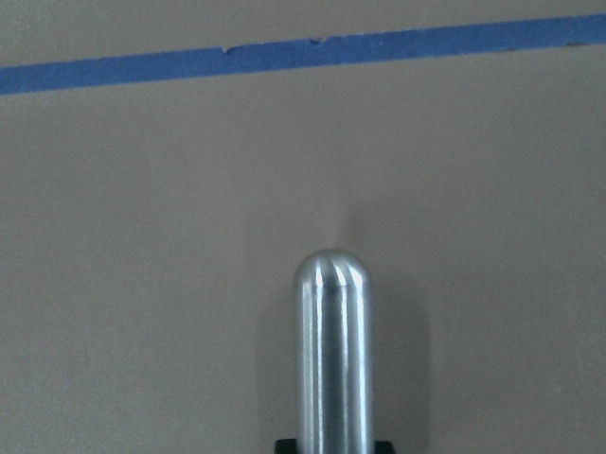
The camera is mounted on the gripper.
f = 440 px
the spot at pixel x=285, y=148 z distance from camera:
6 inches
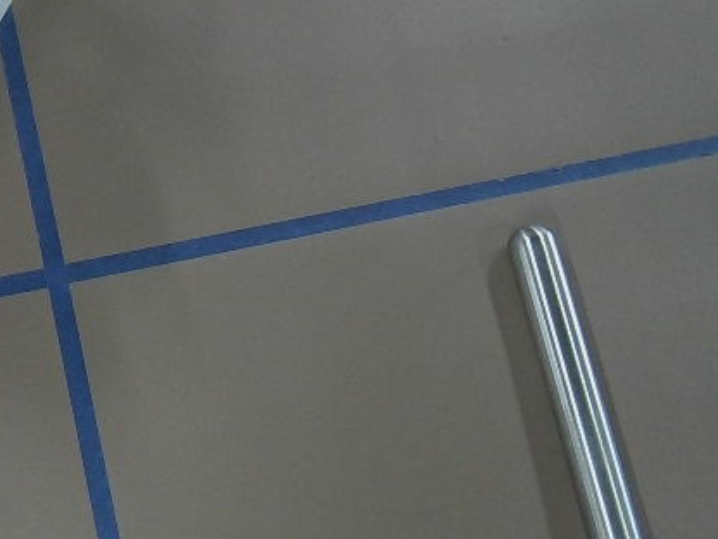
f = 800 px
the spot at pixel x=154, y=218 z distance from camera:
16 inches
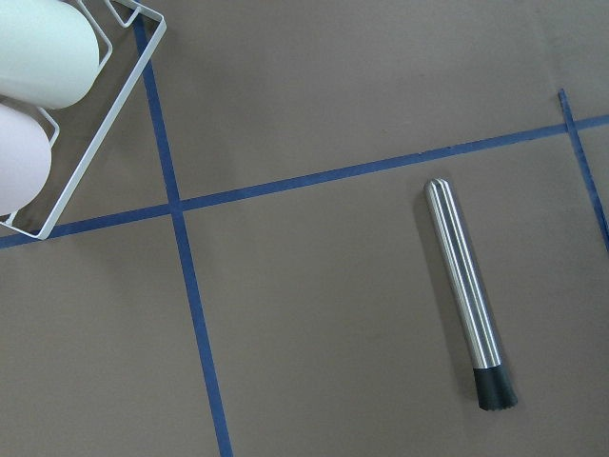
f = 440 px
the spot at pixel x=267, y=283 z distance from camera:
15 inches
